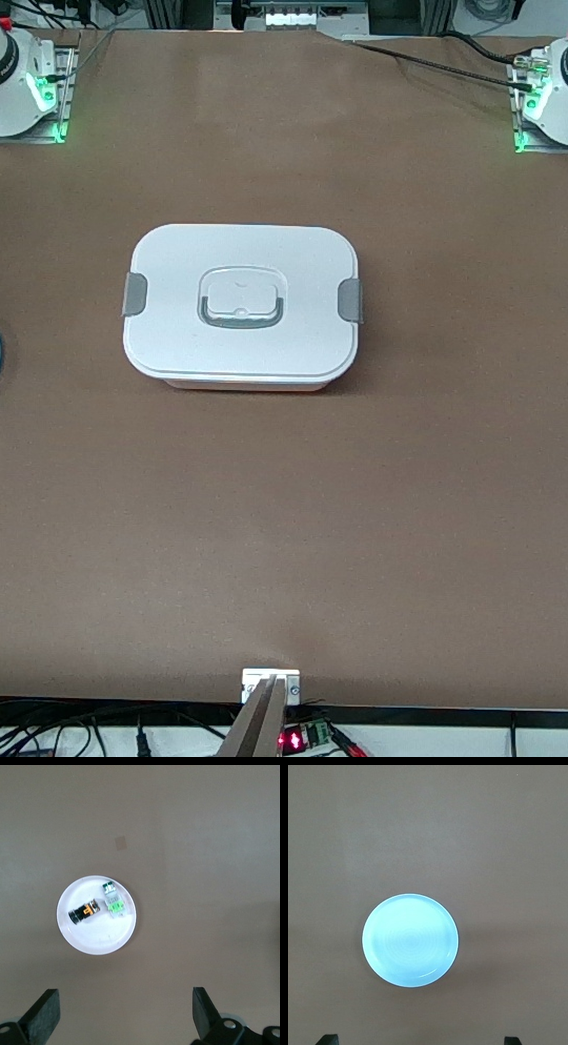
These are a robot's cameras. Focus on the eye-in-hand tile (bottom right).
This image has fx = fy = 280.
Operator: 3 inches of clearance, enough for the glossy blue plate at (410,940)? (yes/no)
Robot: no
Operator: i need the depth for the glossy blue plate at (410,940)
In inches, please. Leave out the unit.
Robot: 21.9
